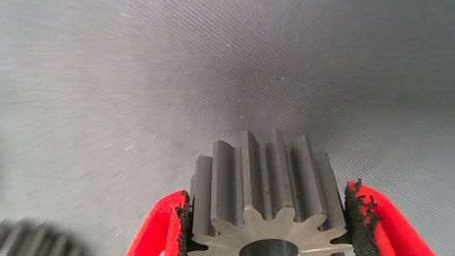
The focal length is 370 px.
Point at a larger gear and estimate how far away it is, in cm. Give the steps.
Pixel: (269, 220)
Edge pixels: (193, 208), (342, 212)
Apparent size = √((342 − 193)² + (212 − 208)²) = 149 px
True size ≈ 3.5 cm
Depth = focal length × true size ÷ apparent size = 370 × 3.5 ÷ 149 = 8.7 cm
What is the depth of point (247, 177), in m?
0.084
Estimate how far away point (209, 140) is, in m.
0.139
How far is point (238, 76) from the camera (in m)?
0.123
